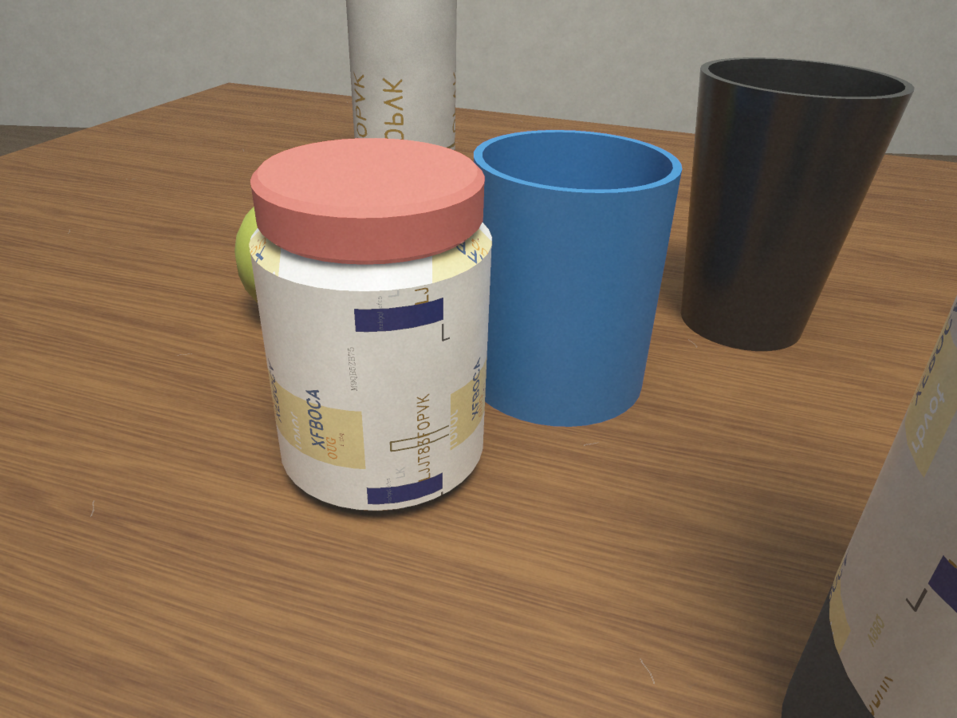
Looking at this photo, what's the depth of the mug at x=573, y=270? About 0.232 metres.
What's the camera depth reading for the jar at x=374, y=316? About 0.182 metres.
Along the viewing direction, how far away is the spot at pixel x=168, y=7? About 3.157 metres.
Say how far the jar at x=374, y=316 is from the cup at x=777, y=189. About 0.173 metres.
